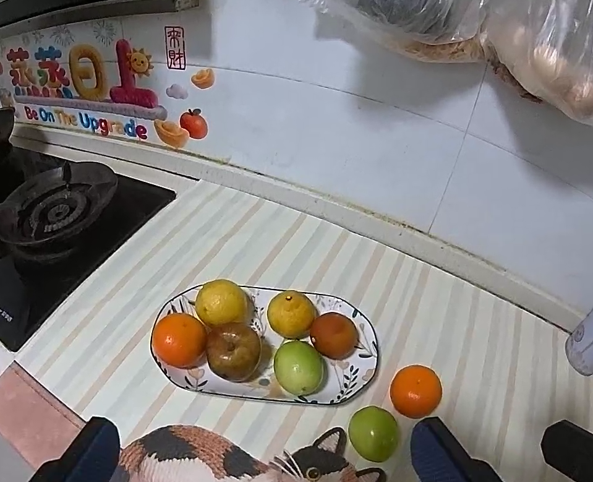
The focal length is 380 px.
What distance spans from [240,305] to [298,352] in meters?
0.095

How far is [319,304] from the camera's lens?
19.63 inches

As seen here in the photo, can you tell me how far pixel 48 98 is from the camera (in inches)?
30.43

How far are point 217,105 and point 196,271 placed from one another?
289mm

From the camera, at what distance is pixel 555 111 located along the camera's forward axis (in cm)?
38.5

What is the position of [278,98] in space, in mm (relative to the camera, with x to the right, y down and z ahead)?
(-24, -225, 566)

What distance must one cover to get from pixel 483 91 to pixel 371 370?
15.10 inches

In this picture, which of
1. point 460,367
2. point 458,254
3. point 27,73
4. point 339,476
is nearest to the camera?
point 339,476

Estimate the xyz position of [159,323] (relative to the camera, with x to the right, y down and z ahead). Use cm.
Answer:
(-15.6, 9.2, 40.6)

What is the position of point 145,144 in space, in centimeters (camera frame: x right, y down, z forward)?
(-31.4, -21.6, 74.8)

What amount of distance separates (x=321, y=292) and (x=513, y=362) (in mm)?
313

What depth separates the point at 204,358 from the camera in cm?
43.5

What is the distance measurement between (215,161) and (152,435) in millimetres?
499

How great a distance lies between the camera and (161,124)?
0.695 meters

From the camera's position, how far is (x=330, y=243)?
621mm

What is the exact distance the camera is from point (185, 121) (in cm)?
66.8

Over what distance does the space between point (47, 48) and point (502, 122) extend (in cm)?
90.9

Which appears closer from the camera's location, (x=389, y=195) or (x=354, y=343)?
(x=354, y=343)

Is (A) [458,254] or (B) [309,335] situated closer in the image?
(B) [309,335]

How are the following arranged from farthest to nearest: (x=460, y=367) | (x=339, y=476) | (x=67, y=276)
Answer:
(x=67, y=276) > (x=460, y=367) > (x=339, y=476)

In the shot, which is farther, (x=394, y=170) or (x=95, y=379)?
(x=394, y=170)

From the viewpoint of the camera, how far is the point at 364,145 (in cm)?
55.5

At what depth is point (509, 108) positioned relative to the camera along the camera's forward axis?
418 mm
